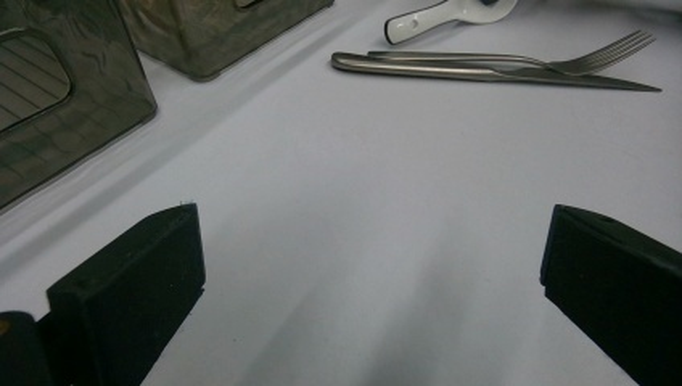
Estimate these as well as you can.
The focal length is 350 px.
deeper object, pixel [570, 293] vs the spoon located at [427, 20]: The spoon located at [427, 20].
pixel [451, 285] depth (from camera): 147 millimeters.
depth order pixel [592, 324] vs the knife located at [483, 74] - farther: The knife located at [483, 74].
